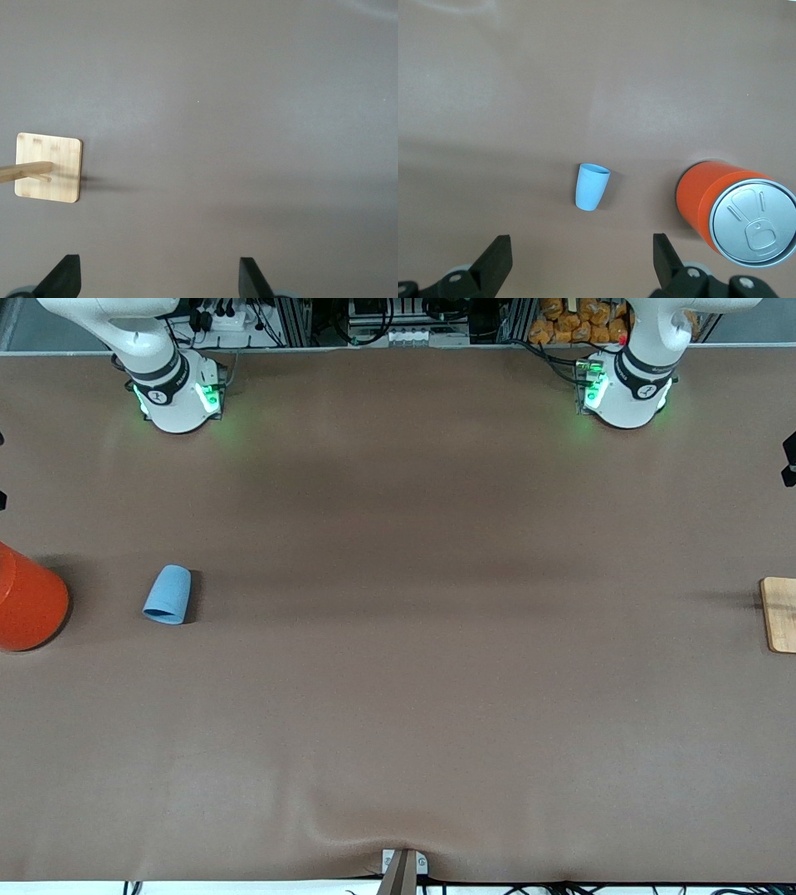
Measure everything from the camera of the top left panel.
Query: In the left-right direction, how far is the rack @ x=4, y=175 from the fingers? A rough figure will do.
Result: 30 centimetres to the left.
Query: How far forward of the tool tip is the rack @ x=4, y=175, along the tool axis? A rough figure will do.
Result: 32 centimetres.
